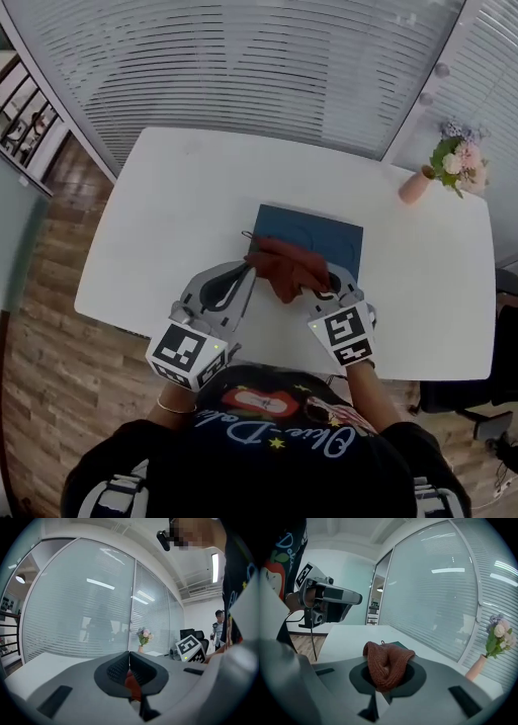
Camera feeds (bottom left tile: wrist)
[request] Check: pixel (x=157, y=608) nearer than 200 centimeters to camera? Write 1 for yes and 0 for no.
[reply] 1
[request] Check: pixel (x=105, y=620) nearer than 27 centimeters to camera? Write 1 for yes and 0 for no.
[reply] 0
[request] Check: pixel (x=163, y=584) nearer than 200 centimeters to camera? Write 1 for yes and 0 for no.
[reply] 1
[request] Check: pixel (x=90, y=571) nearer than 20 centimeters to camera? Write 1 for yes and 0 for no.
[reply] 0
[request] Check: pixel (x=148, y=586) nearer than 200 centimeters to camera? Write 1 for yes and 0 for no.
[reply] 1
